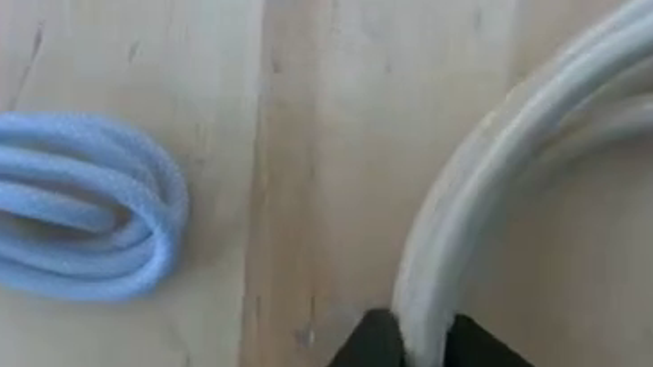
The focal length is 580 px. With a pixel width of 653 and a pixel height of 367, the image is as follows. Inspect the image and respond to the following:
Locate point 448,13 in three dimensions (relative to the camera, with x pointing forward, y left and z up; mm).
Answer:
(116, -24, 33)

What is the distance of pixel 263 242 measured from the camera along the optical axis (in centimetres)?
11.2

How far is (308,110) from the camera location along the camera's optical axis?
113 mm

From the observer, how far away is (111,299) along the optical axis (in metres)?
0.104

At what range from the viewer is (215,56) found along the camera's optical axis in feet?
0.363

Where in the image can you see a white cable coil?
(650, 179)

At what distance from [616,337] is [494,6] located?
7.2 centimetres

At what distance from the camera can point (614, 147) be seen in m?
0.113

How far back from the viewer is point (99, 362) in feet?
0.357

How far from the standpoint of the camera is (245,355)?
11.2 centimetres

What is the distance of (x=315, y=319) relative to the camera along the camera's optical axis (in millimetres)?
114

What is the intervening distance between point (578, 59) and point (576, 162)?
0.071 feet

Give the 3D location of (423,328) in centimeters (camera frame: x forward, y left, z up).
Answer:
(9.3, -1.6, -2.4)

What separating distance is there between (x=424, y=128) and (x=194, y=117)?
0.145 feet

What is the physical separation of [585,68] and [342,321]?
65 millimetres
